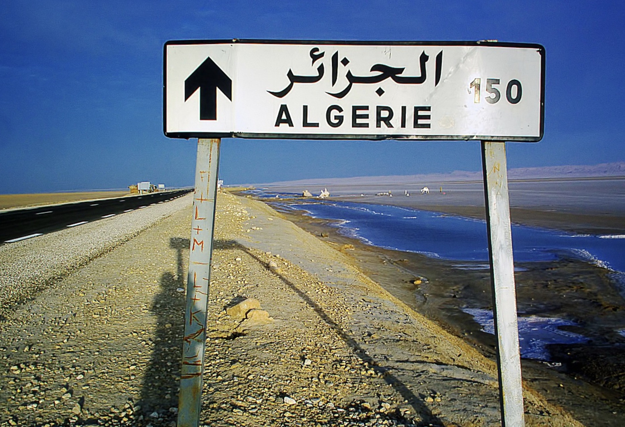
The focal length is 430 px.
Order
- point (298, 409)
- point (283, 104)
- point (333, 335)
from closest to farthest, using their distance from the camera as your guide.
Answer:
point (283, 104) → point (298, 409) → point (333, 335)

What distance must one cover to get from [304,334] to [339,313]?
1167 millimetres

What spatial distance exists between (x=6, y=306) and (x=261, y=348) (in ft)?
11.9

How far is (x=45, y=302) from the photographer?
555 cm

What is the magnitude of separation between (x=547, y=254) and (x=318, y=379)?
1297 centimetres

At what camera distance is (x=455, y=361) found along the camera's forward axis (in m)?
4.73

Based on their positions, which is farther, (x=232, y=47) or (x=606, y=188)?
(x=606, y=188)

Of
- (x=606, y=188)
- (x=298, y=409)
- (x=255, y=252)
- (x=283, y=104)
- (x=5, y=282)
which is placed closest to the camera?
(x=283, y=104)

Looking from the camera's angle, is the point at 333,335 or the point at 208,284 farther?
the point at 333,335

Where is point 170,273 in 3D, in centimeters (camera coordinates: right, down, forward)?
(-239, 101, 721)

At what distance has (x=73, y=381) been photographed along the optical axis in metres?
3.37

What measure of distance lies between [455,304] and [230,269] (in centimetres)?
462

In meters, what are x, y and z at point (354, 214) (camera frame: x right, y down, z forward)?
(3.23, 0.04, 33.25)

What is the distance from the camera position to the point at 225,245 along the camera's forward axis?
10273 millimetres

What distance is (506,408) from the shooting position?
2.22 m

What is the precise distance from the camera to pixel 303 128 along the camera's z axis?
2.16m

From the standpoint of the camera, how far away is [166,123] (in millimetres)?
2152

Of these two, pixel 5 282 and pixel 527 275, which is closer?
pixel 5 282

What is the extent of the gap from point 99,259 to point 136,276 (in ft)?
6.46

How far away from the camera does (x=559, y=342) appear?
6605mm

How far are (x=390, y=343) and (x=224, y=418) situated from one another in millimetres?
2392

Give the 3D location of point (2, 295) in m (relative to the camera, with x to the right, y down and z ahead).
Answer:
(-4.33, 1.15, 5.99)

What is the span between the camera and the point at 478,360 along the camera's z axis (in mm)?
5418
